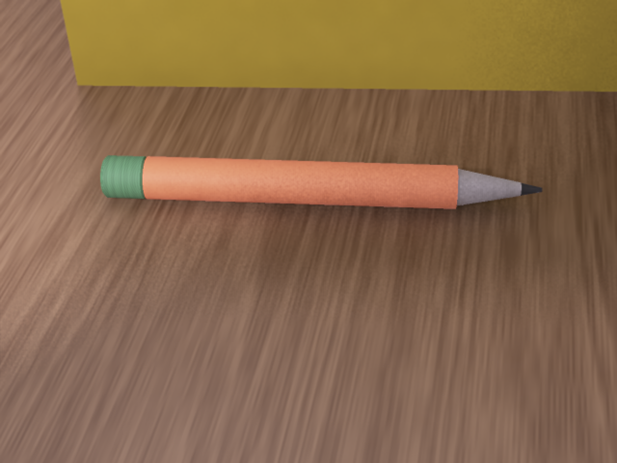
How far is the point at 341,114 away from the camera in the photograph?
37.2cm

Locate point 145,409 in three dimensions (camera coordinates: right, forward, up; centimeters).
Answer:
(-4.4, 26.8, -4.8)

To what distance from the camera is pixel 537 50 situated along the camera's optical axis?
0.370 m

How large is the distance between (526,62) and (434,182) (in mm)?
84

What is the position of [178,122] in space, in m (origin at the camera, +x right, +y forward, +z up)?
(-0.048, 0.370, 0.041)

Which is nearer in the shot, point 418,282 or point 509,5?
point 418,282

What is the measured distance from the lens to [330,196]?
324 millimetres

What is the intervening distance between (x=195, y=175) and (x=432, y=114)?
99 millimetres

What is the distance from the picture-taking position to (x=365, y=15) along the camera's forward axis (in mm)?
365

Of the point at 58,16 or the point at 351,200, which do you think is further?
the point at 58,16

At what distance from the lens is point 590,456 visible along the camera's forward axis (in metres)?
0.253

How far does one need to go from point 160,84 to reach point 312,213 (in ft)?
0.326

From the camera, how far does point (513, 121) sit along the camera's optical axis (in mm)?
367

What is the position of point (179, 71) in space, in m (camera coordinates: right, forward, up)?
(-0.050, 0.385, 0.062)

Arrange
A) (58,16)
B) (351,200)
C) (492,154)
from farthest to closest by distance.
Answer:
(58,16) > (492,154) > (351,200)

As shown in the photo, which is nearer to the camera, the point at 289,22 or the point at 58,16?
the point at 289,22

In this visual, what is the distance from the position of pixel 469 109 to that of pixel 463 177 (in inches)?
2.36

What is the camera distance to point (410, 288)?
0.301 m

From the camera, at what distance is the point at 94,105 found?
0.381 metres

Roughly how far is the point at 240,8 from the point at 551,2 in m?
0.113

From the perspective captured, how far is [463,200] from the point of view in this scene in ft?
1.057

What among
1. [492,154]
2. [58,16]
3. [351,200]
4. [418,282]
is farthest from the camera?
[58,16]
